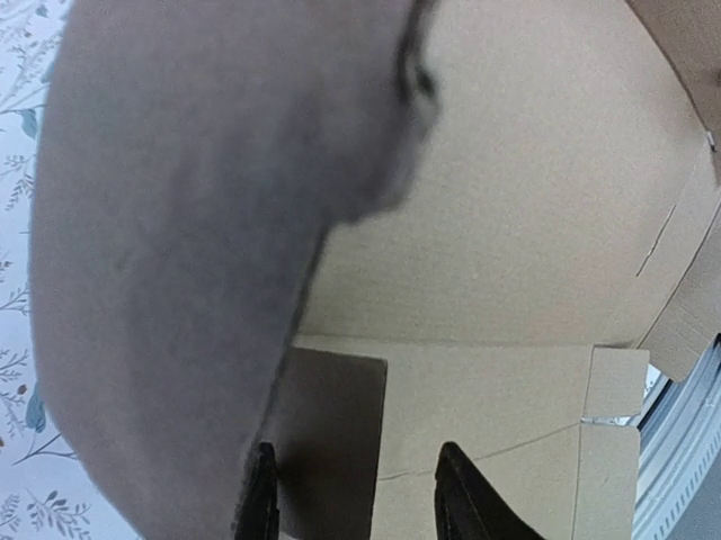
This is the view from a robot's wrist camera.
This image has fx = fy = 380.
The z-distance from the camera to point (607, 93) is 13 cm.
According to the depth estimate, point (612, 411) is 24 cm from the camera.
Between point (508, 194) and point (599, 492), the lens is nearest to point (508, 194).
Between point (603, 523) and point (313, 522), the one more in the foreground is point (313, 522).
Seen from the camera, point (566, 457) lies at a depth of 22 cm.
